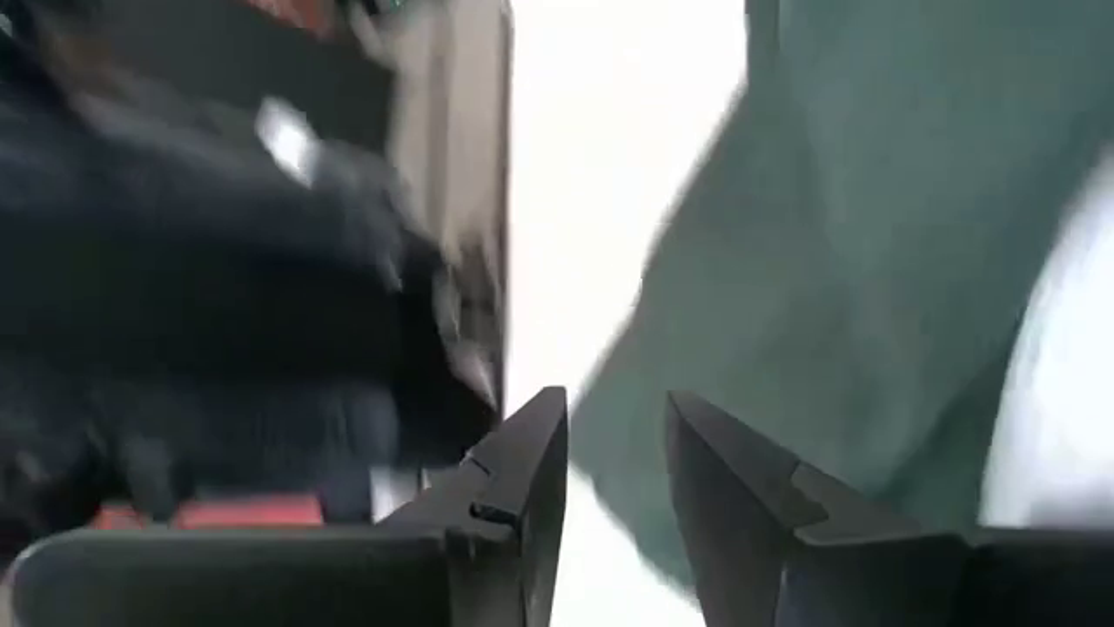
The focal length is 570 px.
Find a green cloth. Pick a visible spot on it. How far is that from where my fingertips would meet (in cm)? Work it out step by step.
Where the fingertips would meet: pixel (614, 412), depth: about 10.9 cm
Green cloth: pixel (848, 258), depth: about 24.5 cm
Forward = object depth - fingertip depth = 24.5 - 10.9 = 13.6 cm
Right of the fingertips: about 11.6 cm
Down from the fingertips: about -4.4 cm
Distance = sqrt(forward^2 + right^2 + down^2) = sqrt(13.6^2 + 11.6^2 + (-4.4)^2) = 18.4 cm
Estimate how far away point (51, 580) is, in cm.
3.4
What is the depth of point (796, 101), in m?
0.280
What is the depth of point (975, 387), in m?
0.208
